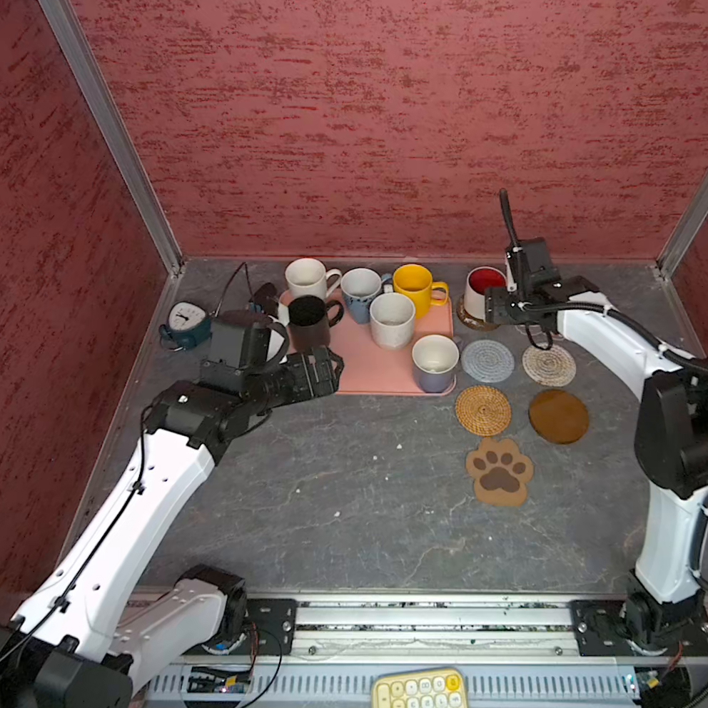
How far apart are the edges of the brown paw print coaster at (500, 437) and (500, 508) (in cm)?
12.2
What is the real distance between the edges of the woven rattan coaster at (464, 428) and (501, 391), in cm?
10.4
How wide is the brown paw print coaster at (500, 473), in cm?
12.1
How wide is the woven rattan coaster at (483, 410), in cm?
10.0
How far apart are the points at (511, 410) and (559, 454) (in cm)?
11.5
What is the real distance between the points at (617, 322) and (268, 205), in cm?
80.1
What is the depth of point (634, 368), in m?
0.578
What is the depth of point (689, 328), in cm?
118.9
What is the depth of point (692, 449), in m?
0.530
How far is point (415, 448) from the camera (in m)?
0.943
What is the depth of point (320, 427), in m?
0.971
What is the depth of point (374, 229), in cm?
119.8
